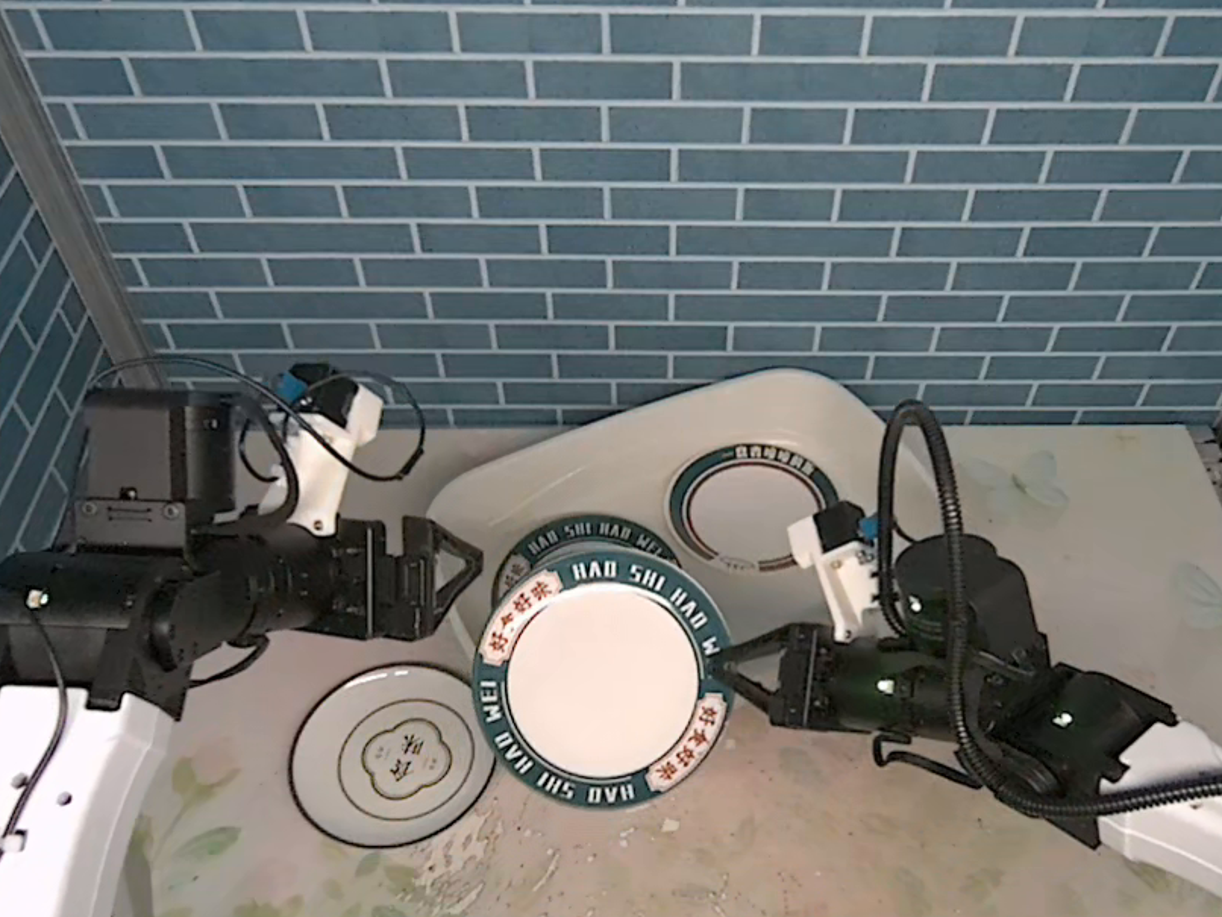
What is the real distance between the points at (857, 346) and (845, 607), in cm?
54.4
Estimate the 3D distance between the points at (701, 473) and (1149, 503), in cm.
48.4
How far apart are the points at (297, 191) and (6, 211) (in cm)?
24.7
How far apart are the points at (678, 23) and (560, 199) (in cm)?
20.0
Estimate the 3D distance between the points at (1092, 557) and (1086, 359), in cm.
22.4
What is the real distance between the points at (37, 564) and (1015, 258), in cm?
91.9
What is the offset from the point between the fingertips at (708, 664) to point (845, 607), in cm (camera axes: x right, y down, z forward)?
8.5, -4.3, -5.5
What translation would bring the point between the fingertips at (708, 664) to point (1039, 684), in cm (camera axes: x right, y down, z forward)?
17.7, -0.7, -14.9
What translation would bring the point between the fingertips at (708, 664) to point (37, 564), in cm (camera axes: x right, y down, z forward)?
-29.2, -7.7, -30.1
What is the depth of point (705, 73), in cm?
95.4
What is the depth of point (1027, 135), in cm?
99.9
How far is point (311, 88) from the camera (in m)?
0.96
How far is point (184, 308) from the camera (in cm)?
113.5
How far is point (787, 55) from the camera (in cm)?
94.0
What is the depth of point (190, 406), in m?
0.52
